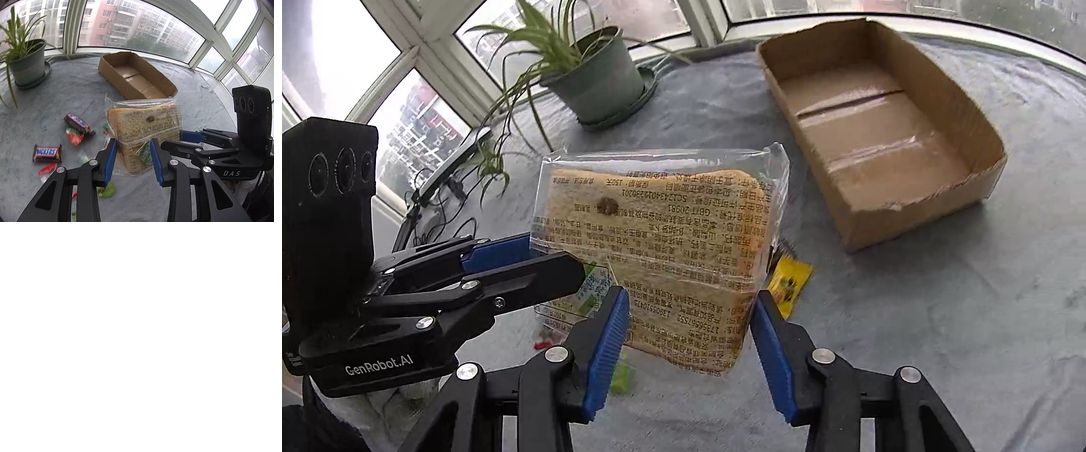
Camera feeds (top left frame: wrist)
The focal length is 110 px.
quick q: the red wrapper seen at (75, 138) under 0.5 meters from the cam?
Yep.
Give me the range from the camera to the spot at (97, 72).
0.354 meters.
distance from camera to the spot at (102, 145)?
0.226 meters.
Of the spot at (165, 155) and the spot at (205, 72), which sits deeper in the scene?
The spot at (205, 72).
